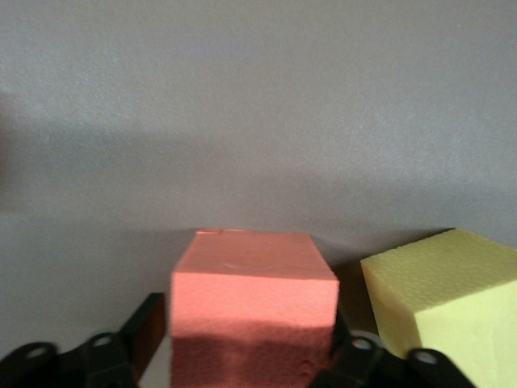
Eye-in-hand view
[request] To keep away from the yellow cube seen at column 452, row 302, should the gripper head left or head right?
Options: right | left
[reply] left
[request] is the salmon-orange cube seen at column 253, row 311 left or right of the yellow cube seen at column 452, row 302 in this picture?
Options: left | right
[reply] left
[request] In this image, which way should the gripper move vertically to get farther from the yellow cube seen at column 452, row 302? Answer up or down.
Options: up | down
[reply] down
